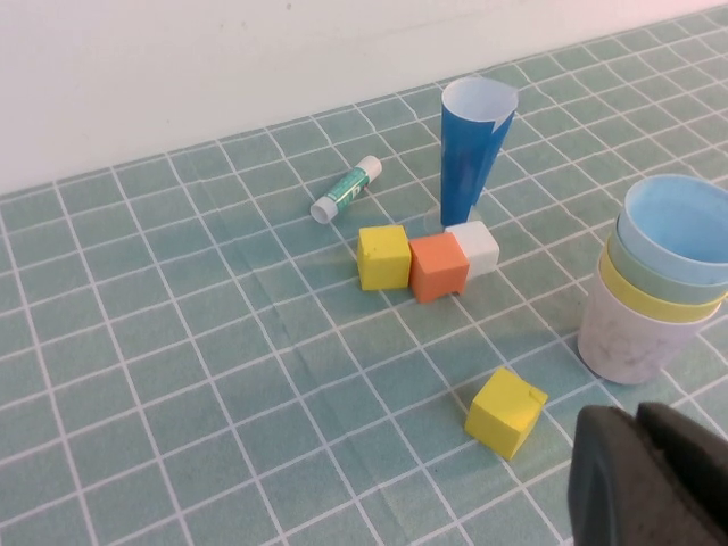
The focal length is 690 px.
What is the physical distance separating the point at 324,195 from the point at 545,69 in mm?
342

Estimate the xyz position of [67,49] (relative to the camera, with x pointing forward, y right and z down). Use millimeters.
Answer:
(538, -230, -179)

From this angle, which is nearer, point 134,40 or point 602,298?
point 602,298

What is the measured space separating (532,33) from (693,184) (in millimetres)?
418

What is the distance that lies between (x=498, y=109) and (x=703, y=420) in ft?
0.851

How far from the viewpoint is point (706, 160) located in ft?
2.201

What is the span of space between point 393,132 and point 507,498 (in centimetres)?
38.0

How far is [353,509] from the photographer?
41.8 cm

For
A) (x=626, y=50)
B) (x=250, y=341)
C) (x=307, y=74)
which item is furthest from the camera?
(x=626, y=50)

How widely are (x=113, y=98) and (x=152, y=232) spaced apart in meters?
0.120

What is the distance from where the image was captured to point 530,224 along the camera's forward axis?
0.597 metres

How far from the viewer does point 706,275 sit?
387 millimetres

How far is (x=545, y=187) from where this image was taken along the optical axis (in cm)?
63.3

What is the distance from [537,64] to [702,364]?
1.357 ft

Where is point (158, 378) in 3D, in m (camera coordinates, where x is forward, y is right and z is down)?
(0.473, -0.141, 0.066)

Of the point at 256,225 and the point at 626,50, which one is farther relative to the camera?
the point at 626,50

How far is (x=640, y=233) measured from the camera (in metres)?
0.396

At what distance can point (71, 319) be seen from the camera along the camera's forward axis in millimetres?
504

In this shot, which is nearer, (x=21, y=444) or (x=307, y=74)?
(x=21, y=444)

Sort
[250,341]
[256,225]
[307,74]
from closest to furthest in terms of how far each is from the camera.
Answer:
[250,341]
[256,225]
[307,74]

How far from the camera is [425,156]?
65.5cm

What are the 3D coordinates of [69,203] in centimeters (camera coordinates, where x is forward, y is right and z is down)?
(58.5, -24.8, -6.5)

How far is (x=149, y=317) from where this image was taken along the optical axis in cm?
50.8
